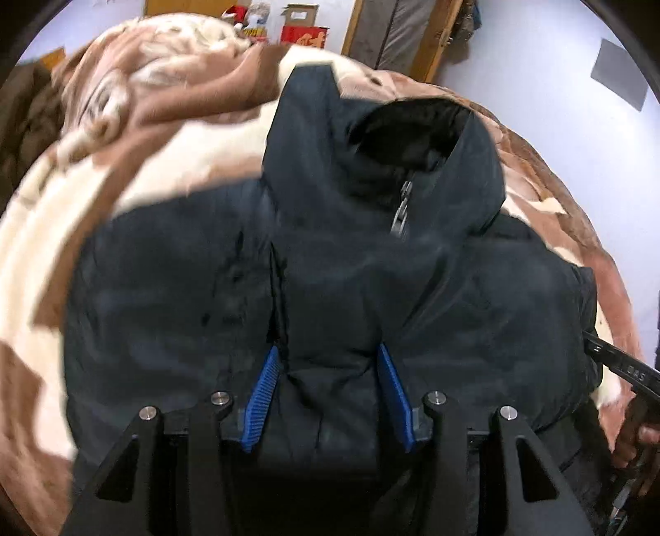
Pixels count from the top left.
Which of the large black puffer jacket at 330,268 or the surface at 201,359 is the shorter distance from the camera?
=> surface at 201,359
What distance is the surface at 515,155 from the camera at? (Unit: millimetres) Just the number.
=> 457
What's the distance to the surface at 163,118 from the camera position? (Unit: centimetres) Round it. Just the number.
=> 30
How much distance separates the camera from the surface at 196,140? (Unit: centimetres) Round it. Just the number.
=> 27
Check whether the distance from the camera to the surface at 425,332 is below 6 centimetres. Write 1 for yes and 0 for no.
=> 0
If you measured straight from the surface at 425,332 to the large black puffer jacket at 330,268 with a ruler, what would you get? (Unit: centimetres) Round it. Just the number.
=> 6
